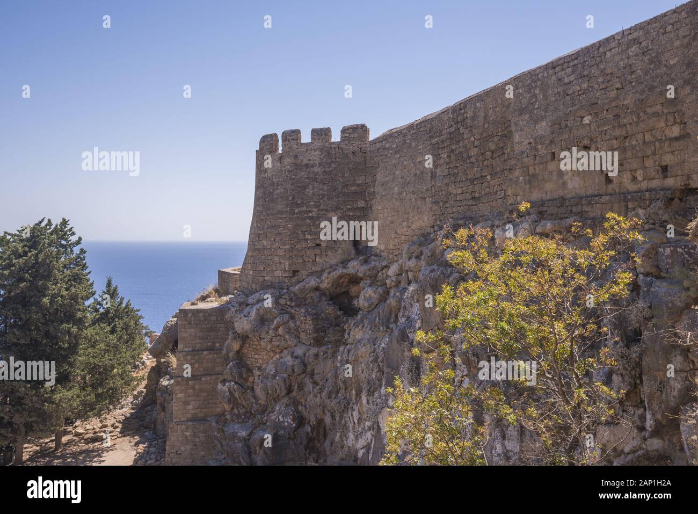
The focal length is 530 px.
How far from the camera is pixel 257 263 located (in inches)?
695

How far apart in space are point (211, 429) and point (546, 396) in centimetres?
1261

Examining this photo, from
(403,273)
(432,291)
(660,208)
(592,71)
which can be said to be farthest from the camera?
(403,273)

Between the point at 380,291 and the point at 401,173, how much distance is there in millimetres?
3563

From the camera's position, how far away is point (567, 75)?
10.1 meters

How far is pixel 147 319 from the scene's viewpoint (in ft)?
228

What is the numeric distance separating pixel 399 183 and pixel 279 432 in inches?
310

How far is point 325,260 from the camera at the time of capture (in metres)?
16.7

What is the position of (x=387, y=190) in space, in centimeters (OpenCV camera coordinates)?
(116, -200, 1597)

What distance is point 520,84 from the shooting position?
37.0 feet

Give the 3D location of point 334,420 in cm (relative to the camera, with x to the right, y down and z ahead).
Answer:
(-38, 431, 1401)

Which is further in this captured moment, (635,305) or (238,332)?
(238,332)

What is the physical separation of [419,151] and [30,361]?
15.8 m

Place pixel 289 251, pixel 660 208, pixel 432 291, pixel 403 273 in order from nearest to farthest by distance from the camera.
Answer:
pixel 660 208 < pixel 432 291 < pixel 403 273 < pixel 289 251

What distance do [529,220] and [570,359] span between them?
446 centimetres

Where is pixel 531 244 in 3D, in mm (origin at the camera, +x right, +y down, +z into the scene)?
(2331, -165, 6781)

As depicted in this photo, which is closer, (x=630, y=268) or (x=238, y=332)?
(x=630, y=268)

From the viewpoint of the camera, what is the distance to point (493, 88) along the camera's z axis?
1216 cm

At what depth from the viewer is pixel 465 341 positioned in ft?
30.6

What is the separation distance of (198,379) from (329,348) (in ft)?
17.3

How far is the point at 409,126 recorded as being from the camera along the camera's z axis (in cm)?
1506

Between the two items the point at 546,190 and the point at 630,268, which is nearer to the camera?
the point at 630,268

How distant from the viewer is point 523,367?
6648 millimetres
